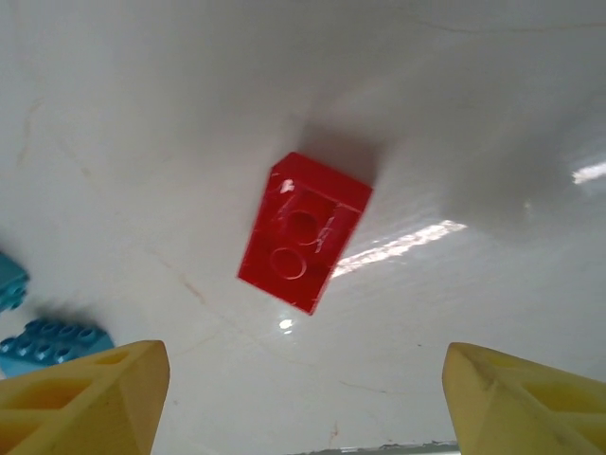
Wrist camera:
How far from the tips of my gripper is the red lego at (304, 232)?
I'd put it at 4.2 centimeters.
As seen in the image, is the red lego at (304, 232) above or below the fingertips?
In the image, the red lego at (304, 232) is above the fingertips.
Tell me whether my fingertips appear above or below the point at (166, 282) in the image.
The fingertips appear below the point at (166, 282) in the image.
